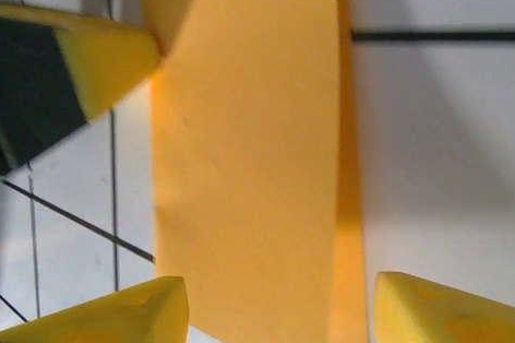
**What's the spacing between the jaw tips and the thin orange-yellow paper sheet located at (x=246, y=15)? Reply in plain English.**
Straight-line range from the fingertips to the thin orange-yellow paper sheet located at (x=246, y=15): 9.3 centimeters.

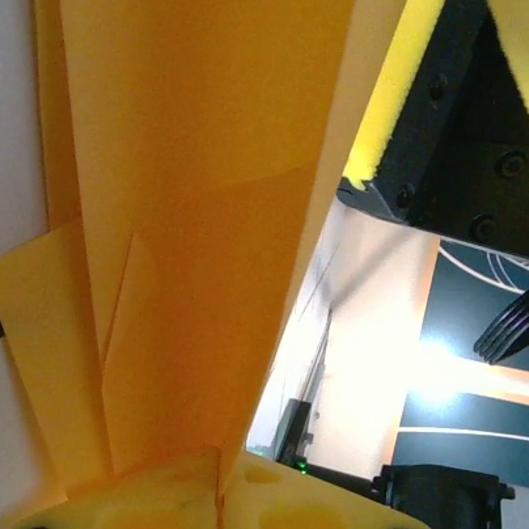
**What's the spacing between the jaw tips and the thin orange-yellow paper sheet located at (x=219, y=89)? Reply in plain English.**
Straight-line range from the fingertips to the thin orange-yellow paper sheet located at (x=219, y=89): 6.5 centimeters.

